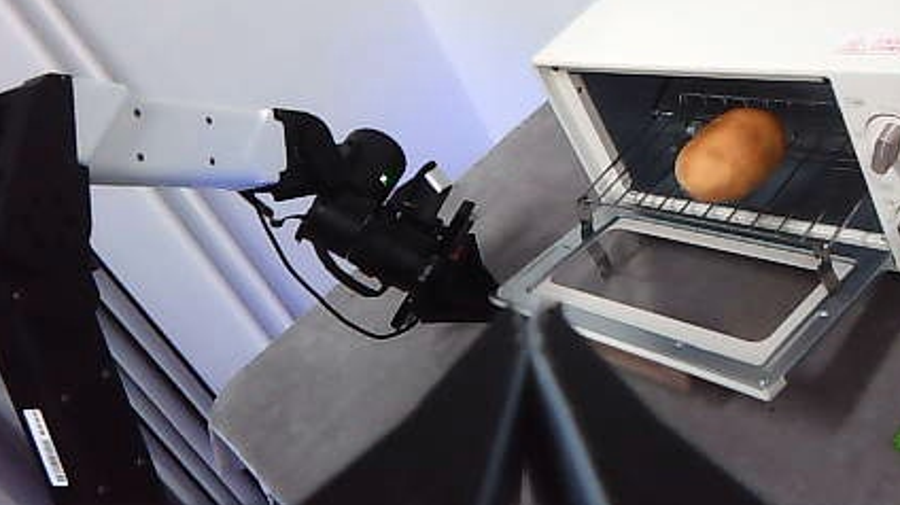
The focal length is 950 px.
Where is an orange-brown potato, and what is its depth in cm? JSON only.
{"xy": [729, 158], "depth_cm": 70.7}
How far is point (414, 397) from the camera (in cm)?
84.9
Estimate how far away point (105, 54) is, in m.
1.509
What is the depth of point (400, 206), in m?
0.855
